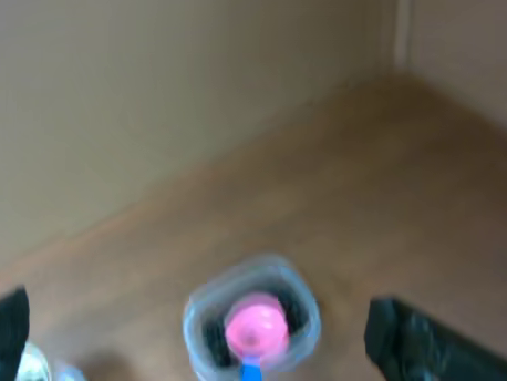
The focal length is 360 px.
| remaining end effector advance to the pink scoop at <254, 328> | 25.7 centimeters |
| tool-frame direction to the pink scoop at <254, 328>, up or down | down |
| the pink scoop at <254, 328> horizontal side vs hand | right |
